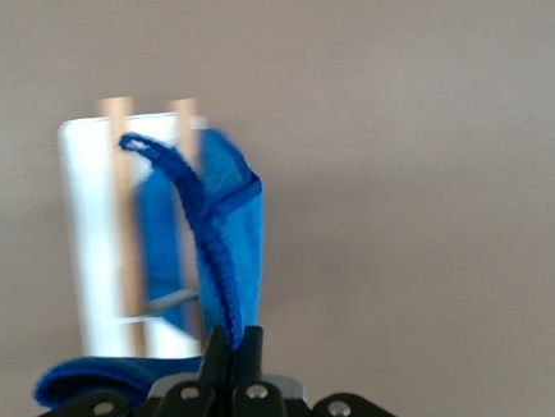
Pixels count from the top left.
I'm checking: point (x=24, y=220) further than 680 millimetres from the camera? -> No
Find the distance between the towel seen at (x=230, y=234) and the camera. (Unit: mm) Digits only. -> 168
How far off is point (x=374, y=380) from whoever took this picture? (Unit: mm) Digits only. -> 482
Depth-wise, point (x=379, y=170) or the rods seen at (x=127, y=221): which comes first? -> rods seen at (x=127, y=221)
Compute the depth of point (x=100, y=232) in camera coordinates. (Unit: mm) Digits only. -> 385
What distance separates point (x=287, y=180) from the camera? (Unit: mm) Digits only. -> 439
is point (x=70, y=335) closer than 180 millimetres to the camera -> No
